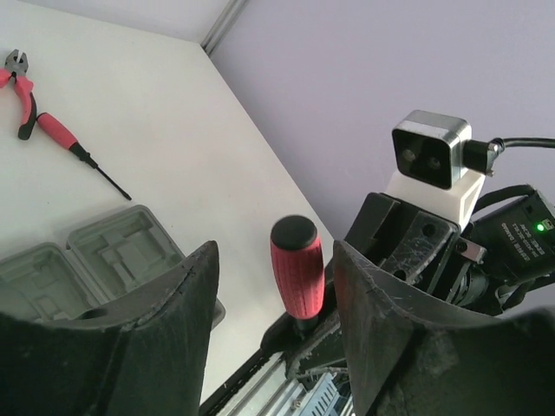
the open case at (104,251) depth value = 423 millimetres
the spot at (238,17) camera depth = 887 millimetres
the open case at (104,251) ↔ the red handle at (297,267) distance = 369 millimetres
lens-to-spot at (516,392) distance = 40 millimetres
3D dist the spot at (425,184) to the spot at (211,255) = 157 millimetres
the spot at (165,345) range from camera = 79 millimetres
